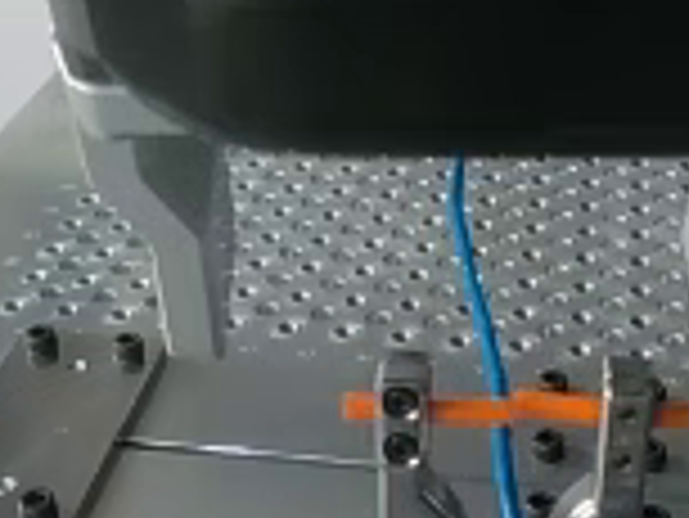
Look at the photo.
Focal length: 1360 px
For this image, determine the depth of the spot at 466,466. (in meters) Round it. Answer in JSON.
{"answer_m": 0.40}
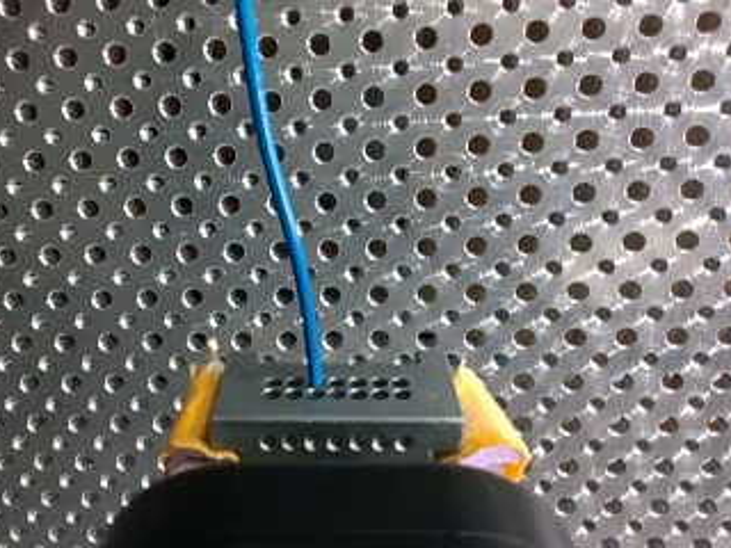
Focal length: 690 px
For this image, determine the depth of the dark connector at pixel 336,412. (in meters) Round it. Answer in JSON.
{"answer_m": 0.11}
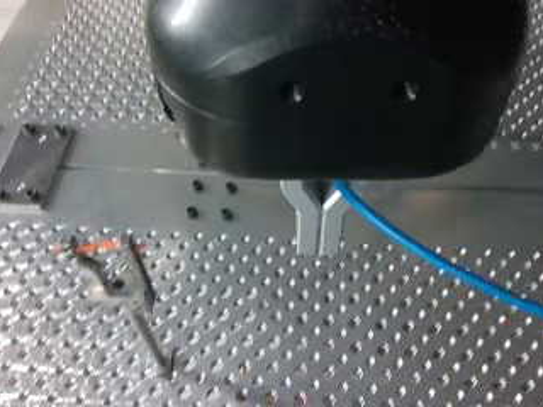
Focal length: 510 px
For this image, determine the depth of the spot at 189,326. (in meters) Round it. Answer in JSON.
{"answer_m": 0.39}
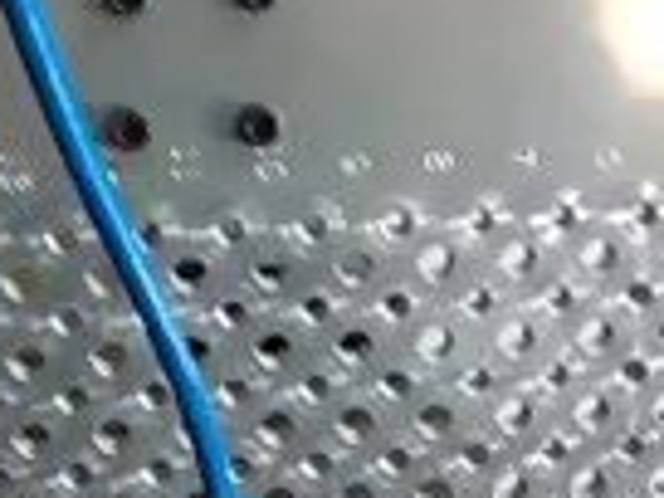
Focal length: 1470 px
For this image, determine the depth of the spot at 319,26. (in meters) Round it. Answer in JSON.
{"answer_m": 0.34}
